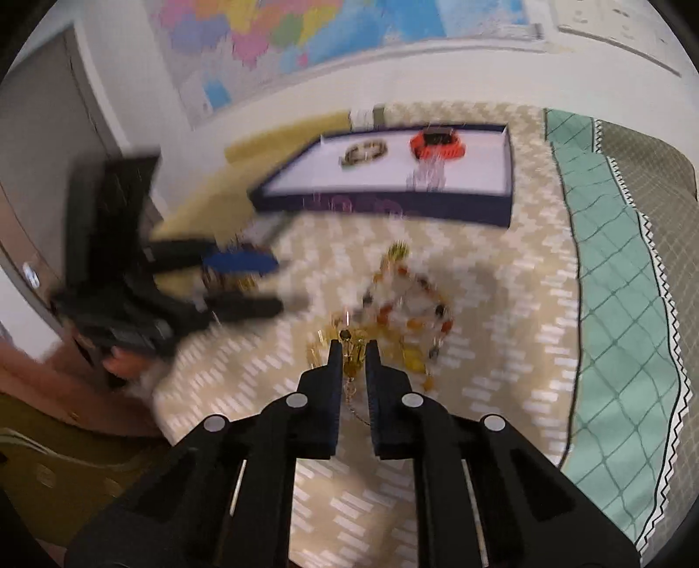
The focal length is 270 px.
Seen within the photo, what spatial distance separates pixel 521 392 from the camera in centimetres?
10.9

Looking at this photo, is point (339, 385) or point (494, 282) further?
point (494, 282)

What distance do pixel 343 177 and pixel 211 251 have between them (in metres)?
0.195

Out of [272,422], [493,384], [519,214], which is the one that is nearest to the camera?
[272,422]

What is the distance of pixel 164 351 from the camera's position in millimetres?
108

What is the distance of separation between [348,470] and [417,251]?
0.157 metres

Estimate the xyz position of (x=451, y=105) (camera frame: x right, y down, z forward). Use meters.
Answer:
(0.157, -0.280, 0.340)

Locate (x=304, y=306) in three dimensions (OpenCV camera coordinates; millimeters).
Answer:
(-35, 19, 197)

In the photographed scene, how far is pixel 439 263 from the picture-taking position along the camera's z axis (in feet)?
0.611

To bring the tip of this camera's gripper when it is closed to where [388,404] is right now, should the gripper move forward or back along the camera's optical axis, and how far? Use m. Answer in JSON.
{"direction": "back", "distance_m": 0.051}

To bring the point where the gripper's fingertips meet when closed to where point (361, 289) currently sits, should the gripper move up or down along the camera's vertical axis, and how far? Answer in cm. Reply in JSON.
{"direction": "up", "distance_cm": 3.1}

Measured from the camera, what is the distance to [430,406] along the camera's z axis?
74 mm

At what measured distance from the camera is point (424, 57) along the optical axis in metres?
0.307

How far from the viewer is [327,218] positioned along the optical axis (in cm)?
27.2

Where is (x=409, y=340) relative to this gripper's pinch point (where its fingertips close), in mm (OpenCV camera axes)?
(32, -2, 24)

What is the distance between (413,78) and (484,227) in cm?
33.0

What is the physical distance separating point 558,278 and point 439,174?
0.570ft

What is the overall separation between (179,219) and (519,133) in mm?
629

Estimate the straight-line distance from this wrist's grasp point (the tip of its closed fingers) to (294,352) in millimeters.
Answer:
58

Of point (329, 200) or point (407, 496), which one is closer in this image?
point (407, 496)

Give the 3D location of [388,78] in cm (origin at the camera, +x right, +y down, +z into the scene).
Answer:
(6.3, -34.9, 36.5)

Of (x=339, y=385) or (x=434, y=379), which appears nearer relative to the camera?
(x=339, y=385)

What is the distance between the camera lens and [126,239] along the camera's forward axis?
135mm

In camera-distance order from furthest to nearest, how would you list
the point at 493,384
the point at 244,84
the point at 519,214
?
1. the point at 244,84
2. the point at 519,214
3. the point at 493,384

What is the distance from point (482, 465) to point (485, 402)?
0.068m

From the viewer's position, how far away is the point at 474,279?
167 millimetres

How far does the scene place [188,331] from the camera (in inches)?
4.76
